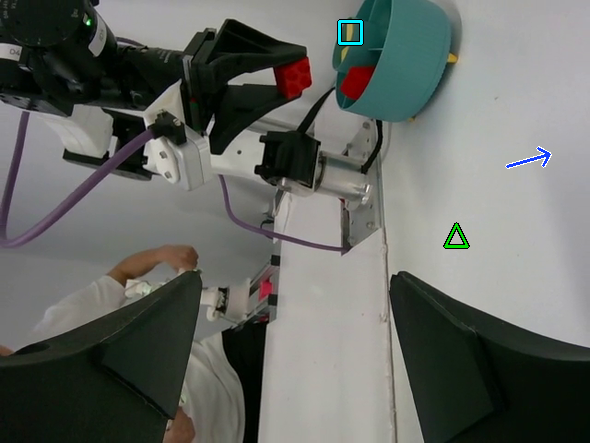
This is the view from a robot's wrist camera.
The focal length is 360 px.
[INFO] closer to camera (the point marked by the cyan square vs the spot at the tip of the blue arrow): the spot at the tip of the blue arrow
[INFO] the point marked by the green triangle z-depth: 14.4 in
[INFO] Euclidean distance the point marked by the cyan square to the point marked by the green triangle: 10.2 in
